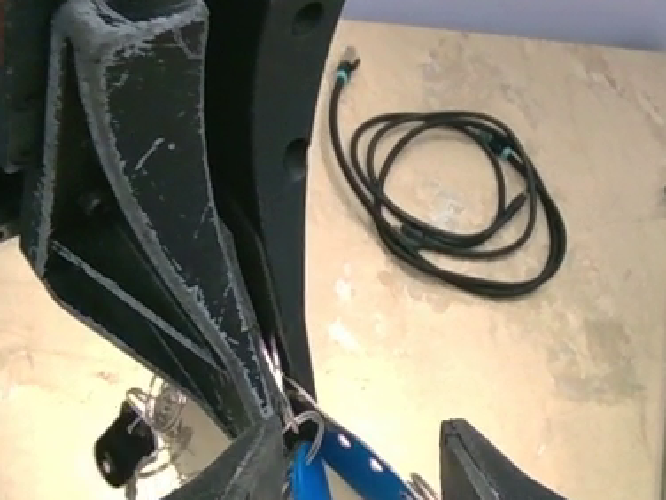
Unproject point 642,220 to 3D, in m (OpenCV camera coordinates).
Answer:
(0.280, -0.026, 0.681)

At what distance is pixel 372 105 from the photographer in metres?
0.670

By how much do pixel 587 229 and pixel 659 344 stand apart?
0.379ft

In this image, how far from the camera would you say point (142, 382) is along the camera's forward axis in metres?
0.483

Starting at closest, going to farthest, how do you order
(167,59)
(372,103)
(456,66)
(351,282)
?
(167,59)
(351,282)
(372,103)
(456,66)

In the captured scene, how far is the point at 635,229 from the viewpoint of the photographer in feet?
2.210

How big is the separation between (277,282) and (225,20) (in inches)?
2.27

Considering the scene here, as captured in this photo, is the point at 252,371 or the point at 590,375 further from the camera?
the point at 590,375

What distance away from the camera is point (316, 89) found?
0.157m

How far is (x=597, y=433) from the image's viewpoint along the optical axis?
546 millimetres

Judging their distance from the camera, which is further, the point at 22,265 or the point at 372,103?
the point at 372,103

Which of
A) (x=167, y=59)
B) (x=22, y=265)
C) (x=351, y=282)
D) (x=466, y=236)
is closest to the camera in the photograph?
(x=167, y=59)

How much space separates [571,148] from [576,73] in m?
0.109

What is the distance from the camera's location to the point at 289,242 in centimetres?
17.2

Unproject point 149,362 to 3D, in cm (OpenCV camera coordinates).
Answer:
(-4.5, 2.8, 19.2)

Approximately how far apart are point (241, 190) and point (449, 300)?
430 mm

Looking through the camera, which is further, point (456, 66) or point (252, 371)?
point (456, 66)

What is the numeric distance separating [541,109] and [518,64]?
0.187 feet

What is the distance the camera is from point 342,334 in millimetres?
537

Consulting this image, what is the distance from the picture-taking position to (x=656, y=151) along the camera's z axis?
74.2 cm

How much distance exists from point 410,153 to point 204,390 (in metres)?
0.483

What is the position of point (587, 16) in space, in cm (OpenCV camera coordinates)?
(27.4, -25.0, 81.9)

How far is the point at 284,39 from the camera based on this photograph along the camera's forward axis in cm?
14.1
